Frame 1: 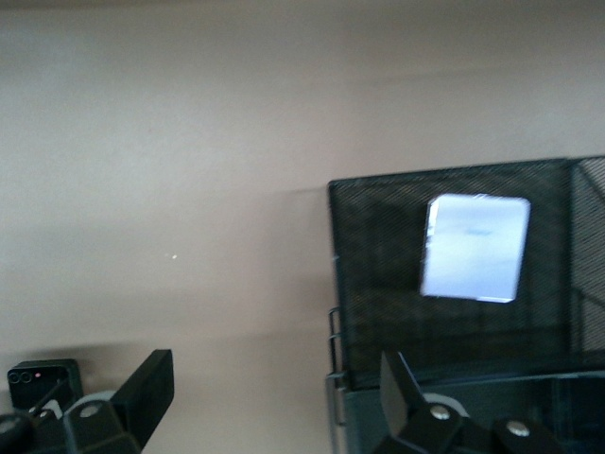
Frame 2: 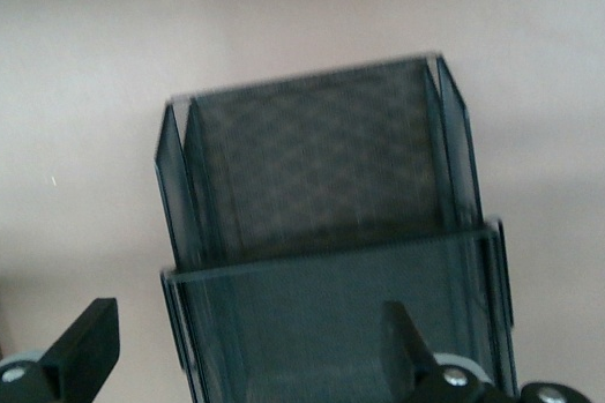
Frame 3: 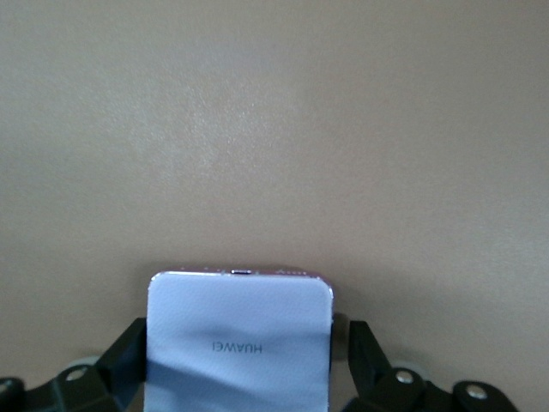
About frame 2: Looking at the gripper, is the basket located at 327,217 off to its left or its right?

Right

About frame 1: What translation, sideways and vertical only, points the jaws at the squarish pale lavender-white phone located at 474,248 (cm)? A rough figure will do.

Right: 15 cm and up: 3 cm

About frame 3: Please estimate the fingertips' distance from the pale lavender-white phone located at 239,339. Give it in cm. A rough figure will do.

Approximately 4 cm

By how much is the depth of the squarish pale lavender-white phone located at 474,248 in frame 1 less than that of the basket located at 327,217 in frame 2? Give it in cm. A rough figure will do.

18 cm

